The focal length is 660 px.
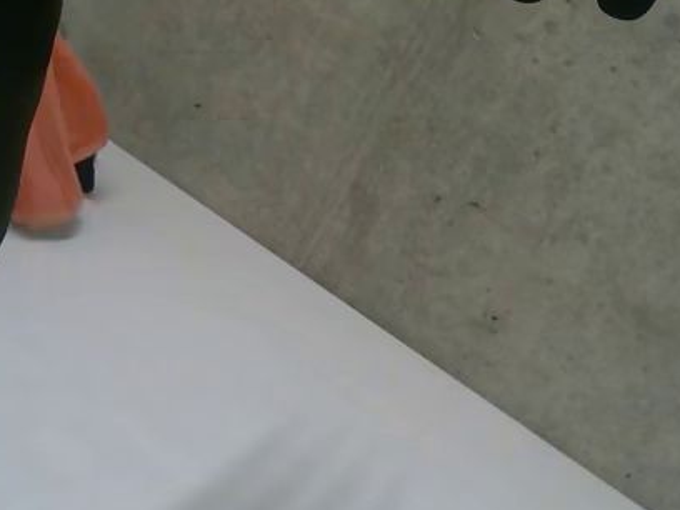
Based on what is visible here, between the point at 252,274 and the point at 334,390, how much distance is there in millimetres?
181

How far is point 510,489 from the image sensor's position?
0.556 m

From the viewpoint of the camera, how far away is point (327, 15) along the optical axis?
0.705 meters

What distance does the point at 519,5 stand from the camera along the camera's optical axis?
2.067ft

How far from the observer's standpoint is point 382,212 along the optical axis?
712 millimetres

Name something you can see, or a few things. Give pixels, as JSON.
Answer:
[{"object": "orange towel", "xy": [60, 144]}]

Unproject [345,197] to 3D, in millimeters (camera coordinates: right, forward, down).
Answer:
(6, 726, -64)

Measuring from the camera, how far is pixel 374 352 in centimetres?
66.0

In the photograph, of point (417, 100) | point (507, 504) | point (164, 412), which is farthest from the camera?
point (417, 100)

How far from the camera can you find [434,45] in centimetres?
66.7

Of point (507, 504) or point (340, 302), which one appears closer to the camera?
point (507, 504)

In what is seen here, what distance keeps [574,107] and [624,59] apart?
60mm

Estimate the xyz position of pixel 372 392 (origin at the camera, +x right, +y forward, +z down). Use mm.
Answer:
(28, 583, 120)

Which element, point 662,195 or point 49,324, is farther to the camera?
point 662,195

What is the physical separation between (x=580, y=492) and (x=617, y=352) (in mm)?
134

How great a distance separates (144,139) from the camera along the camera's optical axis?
817 mm

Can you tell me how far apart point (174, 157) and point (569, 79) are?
463 mm

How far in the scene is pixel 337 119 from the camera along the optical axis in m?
0.717
